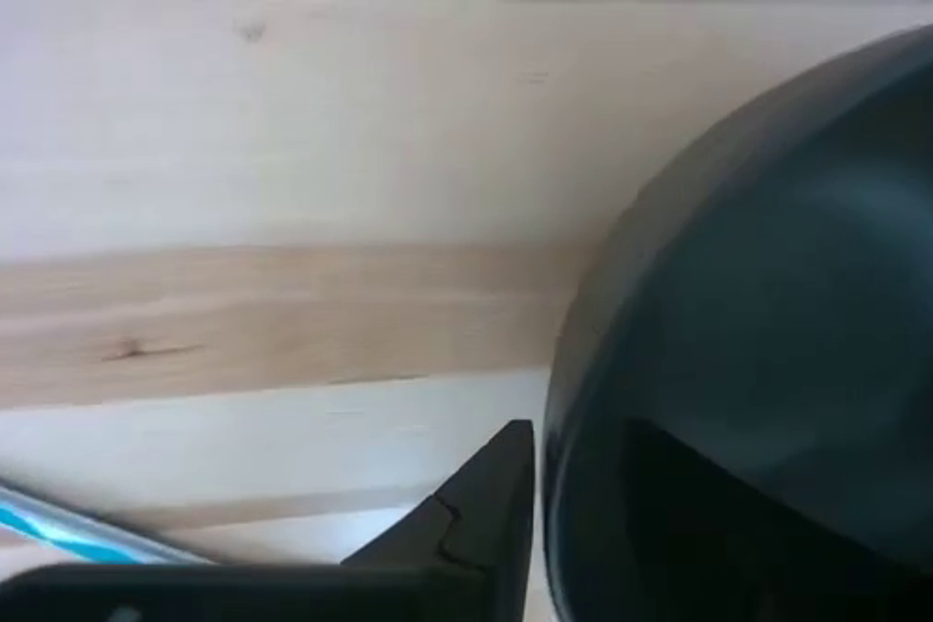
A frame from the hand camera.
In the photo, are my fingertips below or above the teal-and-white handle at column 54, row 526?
above
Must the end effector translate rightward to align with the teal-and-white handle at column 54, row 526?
no
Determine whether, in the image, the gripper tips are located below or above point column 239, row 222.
below
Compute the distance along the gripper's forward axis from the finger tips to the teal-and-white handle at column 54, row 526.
0.037 m
